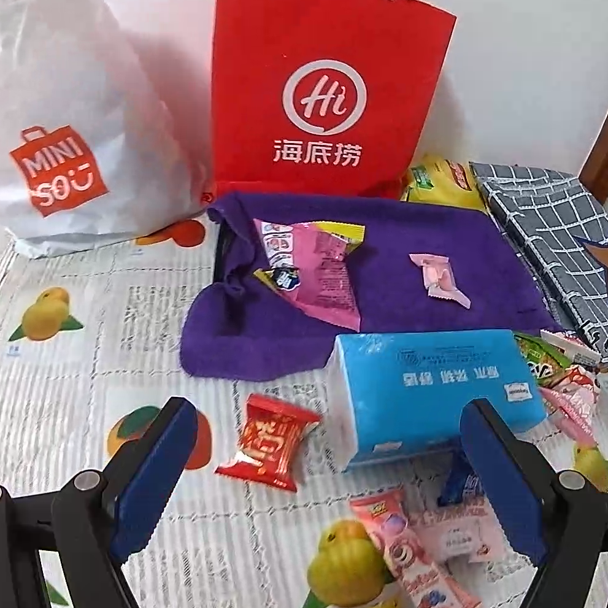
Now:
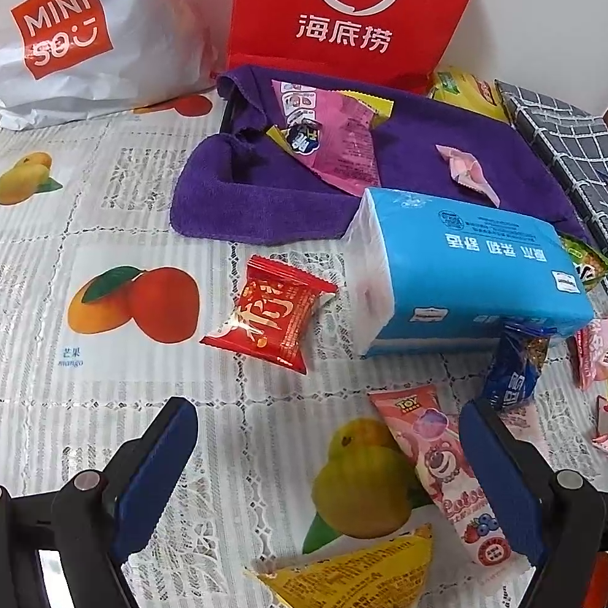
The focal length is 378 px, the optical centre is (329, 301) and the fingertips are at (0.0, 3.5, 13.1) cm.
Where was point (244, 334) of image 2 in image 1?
[247, 465]
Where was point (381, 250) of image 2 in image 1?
[348, 397]
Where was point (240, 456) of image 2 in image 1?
[251, 551]
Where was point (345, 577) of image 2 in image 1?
out of view
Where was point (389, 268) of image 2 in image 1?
[354, 414]
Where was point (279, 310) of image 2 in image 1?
[273, 445]
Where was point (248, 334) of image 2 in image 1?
[251, 465]
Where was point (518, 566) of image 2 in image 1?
out of view
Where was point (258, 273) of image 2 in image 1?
[255, 411]
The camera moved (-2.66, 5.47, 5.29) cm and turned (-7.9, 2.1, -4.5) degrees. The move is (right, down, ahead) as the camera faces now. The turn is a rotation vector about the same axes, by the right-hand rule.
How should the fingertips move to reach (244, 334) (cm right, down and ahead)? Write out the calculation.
In image 1: (247, 465)
Lens distortion: too large to triangulate
Estimated depth ≈ 18.6 cm
Right of the camera = (x − centre x) × depth ÷ focal length = (244 − 329) × 18.6 ÷ 378 = -4.2 cm
Down from the camera = (y − centre y) × depth ÷ focal length = (334 − 301) × 18.6 ÷ 378 = 1.6 cm
From the fingertips = (right, down, depth) − fingertips = (-4.2, 1.6, 18.6) − (0.0, 3.5, 13.1) = (-4.2, -1.9, 5.5) cm
If I closed now, would that point be between the fingertips? no
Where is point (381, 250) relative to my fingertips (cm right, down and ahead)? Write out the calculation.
In image 1: (348, 397)
Lens distortion: small
Corrected for the turn = (348, 397) rotated by (7.9, -2.1, 4.5) degrees = (328, 344)
Shift in y = 344 − 250 = 94 px
Pixels from centre = 344 − 301 = 43 px
Depth = (focal length × move down − pixels from centre × move ahead) ÷ shift = (378 × 5.47 − 43 × 5.29) ÷ 94 = (2067.66 − 227.47) ÷ 94 = 1840.19 ÷ 94 = 19.6 cm
Right of the camera = (x − centre x) × depth ÷ focal length = (381 − 329) × 19.6 ÷ 378 = 2.7 cm
Down from the camera = (y − centre y) × depth ÷ focal length = (250 − 301) × 19.6 ÷ 378 = -2.6 cm
From the fingertips = (right, down, depth) − fingertips = (2.7, -2.6, 19.6) − (0.0, 3.5, 13.1) = (2.7, -6.1, 6.5) cm
If I closed now, would that point be between the fingertips? no
